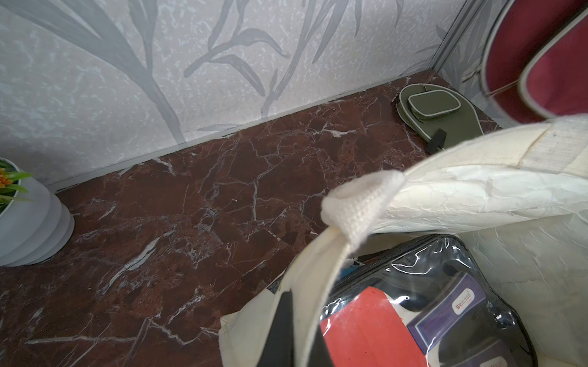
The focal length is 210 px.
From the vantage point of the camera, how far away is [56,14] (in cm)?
26.5

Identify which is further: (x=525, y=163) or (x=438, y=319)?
(x=438, y=319)

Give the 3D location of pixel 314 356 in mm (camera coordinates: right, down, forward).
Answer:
(6, 47, 61)

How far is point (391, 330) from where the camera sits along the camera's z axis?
0.21 meters

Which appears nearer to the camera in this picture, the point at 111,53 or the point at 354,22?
the point at 111,53

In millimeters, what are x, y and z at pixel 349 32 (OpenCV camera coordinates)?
(127, -325, 482)

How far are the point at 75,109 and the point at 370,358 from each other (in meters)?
0.53

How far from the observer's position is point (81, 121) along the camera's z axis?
0.36 metres

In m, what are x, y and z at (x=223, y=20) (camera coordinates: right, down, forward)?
(-0.117, -0.255, 0.355)

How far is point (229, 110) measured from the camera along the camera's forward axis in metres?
0.49

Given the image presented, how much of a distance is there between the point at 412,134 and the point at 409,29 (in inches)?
10.66

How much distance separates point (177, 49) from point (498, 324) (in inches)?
22.12

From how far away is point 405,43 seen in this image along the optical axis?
0.59m

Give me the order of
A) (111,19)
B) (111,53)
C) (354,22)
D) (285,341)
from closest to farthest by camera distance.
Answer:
(285,341), (111,19), (111,53), (354,22)

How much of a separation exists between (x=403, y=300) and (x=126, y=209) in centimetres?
45.7

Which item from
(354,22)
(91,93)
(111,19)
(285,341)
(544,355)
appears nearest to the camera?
(285,341)

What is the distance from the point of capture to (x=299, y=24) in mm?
417

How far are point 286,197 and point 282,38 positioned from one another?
29.7cm

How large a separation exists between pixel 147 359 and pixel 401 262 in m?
0.35

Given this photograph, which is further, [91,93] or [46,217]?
[91,93]

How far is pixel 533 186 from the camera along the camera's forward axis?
15.0 centimetres

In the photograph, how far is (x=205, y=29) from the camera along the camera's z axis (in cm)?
35.1

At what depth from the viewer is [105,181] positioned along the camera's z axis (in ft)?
1.34
